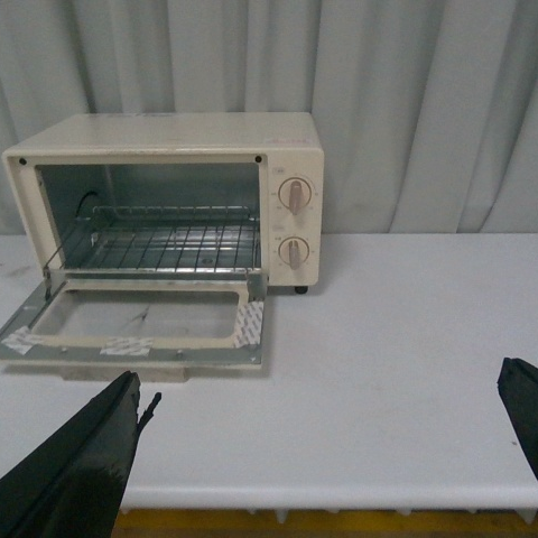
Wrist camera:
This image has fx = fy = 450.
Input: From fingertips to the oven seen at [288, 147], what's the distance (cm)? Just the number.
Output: 42.3
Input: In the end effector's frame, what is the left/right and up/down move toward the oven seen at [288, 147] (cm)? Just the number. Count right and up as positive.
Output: 1.5, -5.5
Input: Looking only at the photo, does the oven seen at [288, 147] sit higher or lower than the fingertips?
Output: higher
